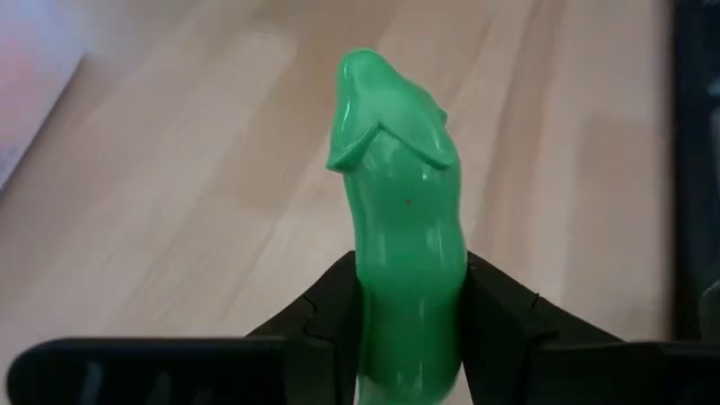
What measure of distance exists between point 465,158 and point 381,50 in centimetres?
9.8

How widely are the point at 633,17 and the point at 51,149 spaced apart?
1.270 ft

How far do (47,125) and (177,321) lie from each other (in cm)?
14.9

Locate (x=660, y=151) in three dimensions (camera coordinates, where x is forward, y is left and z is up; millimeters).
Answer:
(206, -170, 32)

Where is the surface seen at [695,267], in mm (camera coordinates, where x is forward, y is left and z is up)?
(168, -155, -28)

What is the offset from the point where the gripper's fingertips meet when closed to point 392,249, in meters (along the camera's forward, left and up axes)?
(-0.029, 0.004, 0.010)

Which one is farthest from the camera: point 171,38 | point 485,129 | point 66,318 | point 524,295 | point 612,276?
point 171,38

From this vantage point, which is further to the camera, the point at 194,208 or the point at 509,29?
the point at 509,29

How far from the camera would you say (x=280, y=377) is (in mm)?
38

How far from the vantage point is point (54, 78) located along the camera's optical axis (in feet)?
0.723

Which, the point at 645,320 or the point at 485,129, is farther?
the point at 485,129

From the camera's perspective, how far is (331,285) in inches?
3.19

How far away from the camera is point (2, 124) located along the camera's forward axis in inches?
7.87

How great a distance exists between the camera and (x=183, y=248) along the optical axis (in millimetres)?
168

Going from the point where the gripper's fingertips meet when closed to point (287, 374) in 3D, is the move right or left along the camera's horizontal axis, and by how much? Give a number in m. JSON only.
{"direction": "left", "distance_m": 0.018}

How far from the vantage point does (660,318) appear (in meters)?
0.161

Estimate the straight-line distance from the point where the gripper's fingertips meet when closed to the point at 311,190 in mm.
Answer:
91

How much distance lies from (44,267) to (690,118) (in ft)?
1.144

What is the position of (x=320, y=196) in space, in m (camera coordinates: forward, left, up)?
(0.186, 0.022, 0.005)

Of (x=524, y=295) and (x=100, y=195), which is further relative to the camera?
(x=100, y=195)

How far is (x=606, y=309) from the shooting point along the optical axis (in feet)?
0.525

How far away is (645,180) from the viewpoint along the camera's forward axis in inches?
7.74

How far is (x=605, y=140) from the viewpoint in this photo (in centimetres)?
20.9

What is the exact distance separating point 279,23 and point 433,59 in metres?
0.112

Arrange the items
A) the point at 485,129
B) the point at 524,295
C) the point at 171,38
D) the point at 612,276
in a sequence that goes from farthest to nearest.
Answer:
the point at 171,38
the point at 485,129
the point at 612,276
the point at 524,295

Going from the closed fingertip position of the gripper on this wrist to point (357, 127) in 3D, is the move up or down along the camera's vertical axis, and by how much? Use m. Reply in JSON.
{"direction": "up", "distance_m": 0.037}

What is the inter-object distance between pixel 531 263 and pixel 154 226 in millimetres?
179
